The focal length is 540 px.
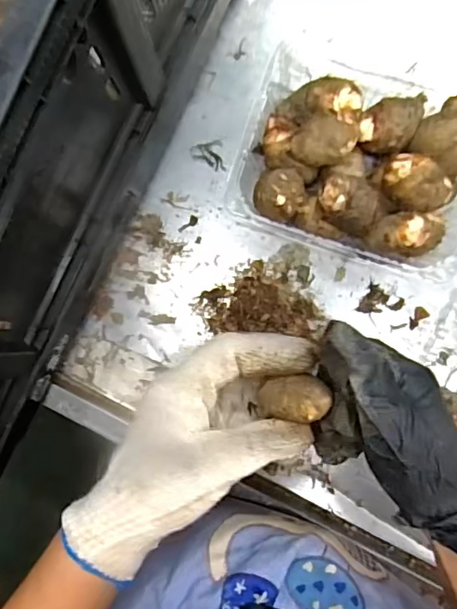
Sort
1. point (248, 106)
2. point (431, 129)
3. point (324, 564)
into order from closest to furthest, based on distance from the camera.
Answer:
point (324, 564), point (431, 129), point (248, 106)

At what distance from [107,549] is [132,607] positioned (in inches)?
3.55

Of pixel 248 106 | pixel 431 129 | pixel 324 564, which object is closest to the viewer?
pixel 324 564

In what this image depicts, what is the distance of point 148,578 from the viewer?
332mm

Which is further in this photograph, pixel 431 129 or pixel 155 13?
pixel 431 129

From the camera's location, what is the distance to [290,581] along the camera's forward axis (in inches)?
12.86

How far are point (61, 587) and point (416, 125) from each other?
1.236ft

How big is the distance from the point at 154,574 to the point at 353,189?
28.7 centimetres

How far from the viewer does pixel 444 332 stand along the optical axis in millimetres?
442

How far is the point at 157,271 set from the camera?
1.472 feet

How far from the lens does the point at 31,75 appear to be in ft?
0.707

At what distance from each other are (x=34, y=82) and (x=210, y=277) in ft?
0.806

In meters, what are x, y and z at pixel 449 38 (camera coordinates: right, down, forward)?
(0.165, -0.198, 0.451)

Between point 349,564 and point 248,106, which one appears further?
point 248,106

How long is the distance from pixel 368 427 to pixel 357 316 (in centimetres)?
18.7

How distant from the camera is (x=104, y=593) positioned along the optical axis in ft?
0.911

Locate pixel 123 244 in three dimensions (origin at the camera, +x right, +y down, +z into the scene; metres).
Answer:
(-0.089, -0.047, 0.449)

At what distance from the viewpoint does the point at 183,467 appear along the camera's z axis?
262 millimetres

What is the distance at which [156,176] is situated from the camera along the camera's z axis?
0.443 metres

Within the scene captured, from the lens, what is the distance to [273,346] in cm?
28.2

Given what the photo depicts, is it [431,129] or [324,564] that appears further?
[431,129]

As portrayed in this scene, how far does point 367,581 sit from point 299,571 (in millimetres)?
47

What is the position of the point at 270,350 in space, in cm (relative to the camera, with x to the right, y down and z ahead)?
(2.1, 2.5, 28.0)
